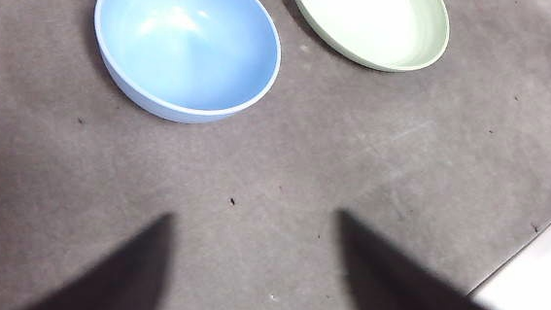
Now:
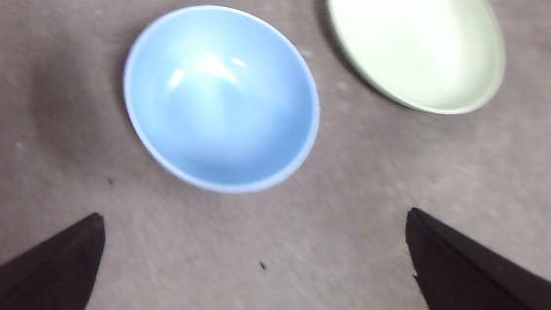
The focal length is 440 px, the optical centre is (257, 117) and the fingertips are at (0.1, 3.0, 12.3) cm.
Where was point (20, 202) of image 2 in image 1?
out of view
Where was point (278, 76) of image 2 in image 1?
[242, 27]
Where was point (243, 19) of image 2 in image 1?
out of view
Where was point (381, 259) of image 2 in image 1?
[345, 199]
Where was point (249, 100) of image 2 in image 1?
[215, 51]
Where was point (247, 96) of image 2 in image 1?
[213, 48]
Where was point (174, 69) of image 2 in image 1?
[143, 17]
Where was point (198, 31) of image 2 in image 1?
out of view
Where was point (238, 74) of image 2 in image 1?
[204, 27]
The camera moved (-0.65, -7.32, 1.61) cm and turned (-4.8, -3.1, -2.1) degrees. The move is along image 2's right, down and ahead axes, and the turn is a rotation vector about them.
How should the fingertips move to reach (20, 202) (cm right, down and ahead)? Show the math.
Match in image 1: out of view, so can't triangulate
Estimated depth ≈ 28.4 cm
Right of the camera ≈ -15.1 cm
Down from the camera ≈ 5.5 cm
Offset = (right, down, depth) - fingertips = (-15.1, 5.5, 28.4) - (0.1, 3.0, 12.3) = (-15.2, 2.5, 16.1) cm
Between the fingers? no
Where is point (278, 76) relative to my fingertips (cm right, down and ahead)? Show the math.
Match in image 1: (242, 27)
Lens distortion: small
Without the rotation = (242, 27) rotated by (4.8, 3.1, 2.1) degrees = (270, -12)
Shift in y = -12 - 76 = -88 px
Pixels from centre = -12 - 117 = -129 px
Depth = (focal length * move down - pixels from centre * move ahead) / shift = (440 * (-7.32) - (-129) * 1.61) / (-88) = (-3220.8 - (-207.69)) / (-88) = -3013.11 / (-88) = 34.2 cm
Right of the camera = (x - centre x) * depth / focal length = (278 - 257) * 34.2 / 440 = 1.6 cm
Down from the camera = (y - centre y) * depth / focal length = (76 - 117) * 34.2 / 440 = -3.2 cm
Offset = (right, down, depth) - fingertips = (1.6, -3.2, 34.2) - (0.1, 3.0, 12.3) = (1.5, -6.2, 21.9) cm
Between the fingers? no
